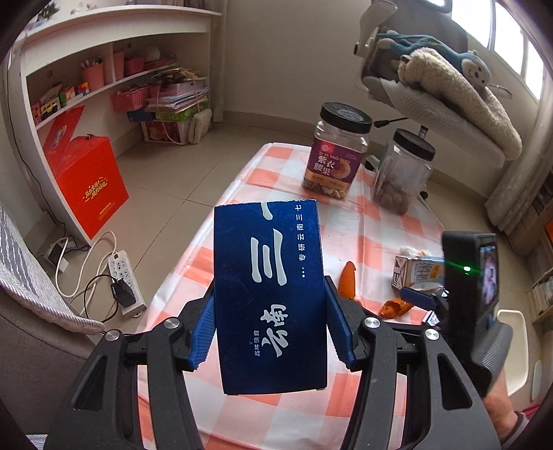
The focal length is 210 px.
Grasp planning: width of the dark blue carton at [270, 295]?
Answer: 0.055 m
From where this photo was taken, how far away is the dark blue carton at [270, 295]?
Answer: 0.100 m
